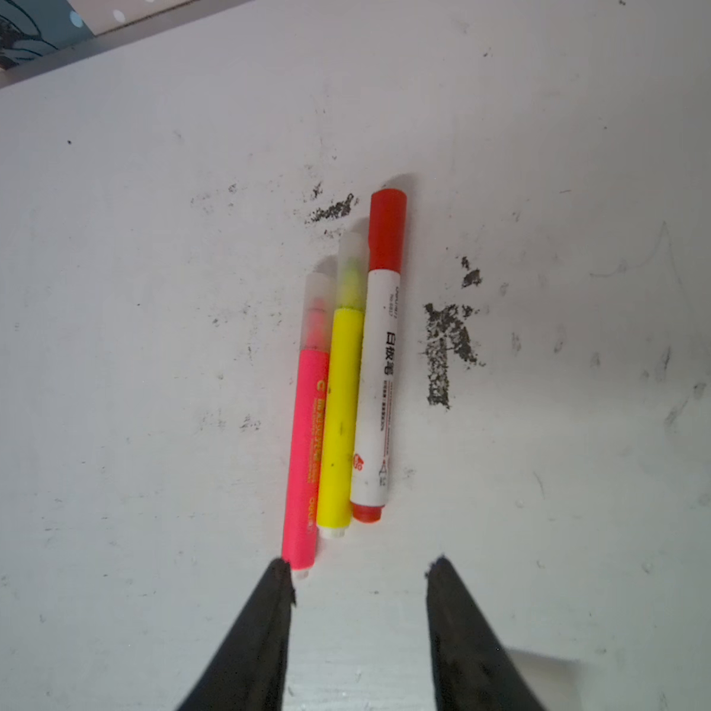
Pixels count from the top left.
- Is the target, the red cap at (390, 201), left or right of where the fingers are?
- right
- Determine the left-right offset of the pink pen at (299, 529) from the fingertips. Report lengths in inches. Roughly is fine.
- left 1in
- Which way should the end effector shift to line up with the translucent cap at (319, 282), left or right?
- left
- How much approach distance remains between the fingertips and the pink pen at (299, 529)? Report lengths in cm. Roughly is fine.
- around 7cm
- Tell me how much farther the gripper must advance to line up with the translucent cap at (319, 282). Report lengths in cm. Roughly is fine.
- around 13cm
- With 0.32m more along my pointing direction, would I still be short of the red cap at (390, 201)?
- no
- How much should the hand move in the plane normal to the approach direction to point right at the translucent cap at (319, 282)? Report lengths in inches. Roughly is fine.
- left 1in, then up 1in
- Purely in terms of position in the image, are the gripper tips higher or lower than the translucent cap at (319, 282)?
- lower
